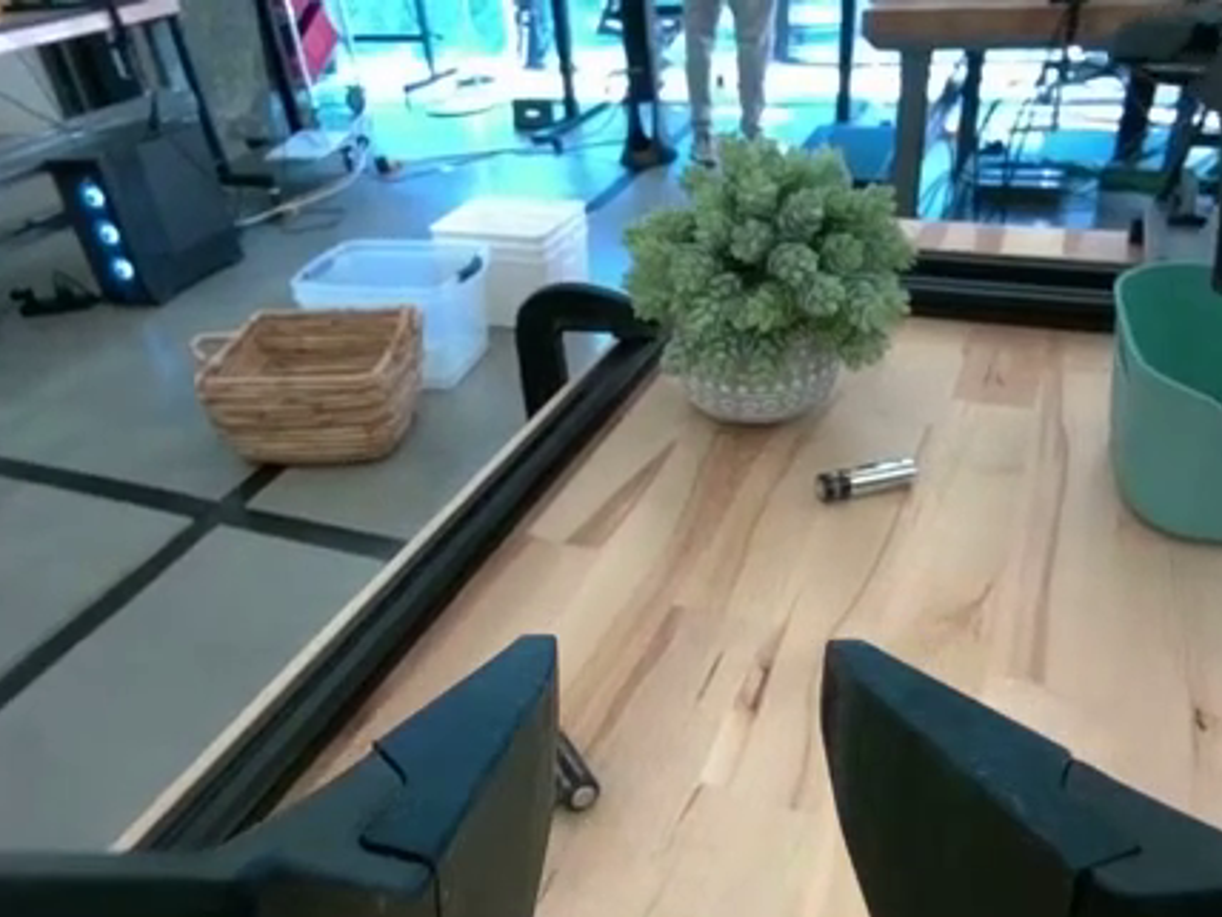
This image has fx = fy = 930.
Someone facing the camera is told to glance toward the silver battery @ <849, 484>. With 12 o'clock straight ahead, should they glance nearer 9 o'clock or 3 o'clock?
A) 9 o'clock
B) 3 o'clock
Answer:
A
In normalised coordinates running from -1 at the right edge to +1 at the left edge, is the silver battery @ <849, 484>'s horizontal coordinate negative or positive?
A) positive
B) negative
Answer:
B
